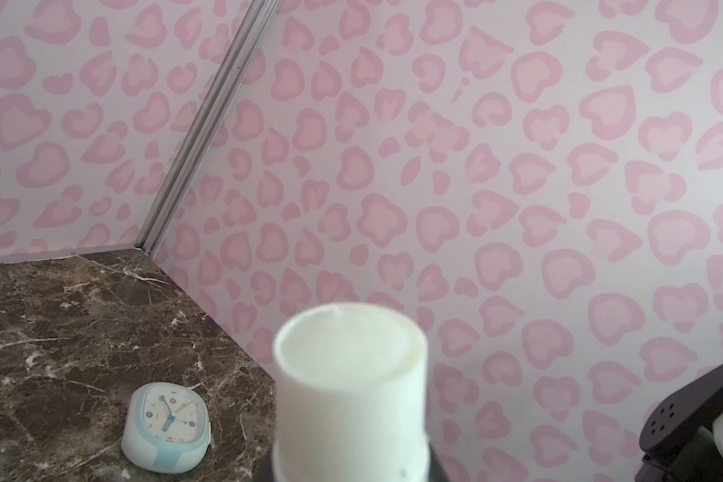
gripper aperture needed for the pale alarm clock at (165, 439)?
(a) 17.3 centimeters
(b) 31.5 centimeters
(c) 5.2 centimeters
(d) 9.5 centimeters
(d) 9.5 centimeters

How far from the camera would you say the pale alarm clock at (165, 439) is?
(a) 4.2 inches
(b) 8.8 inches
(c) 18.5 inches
(c) 18.5 inches

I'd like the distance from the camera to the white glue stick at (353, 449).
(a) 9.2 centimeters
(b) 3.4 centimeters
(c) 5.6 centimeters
(c) 5.6 centimeters

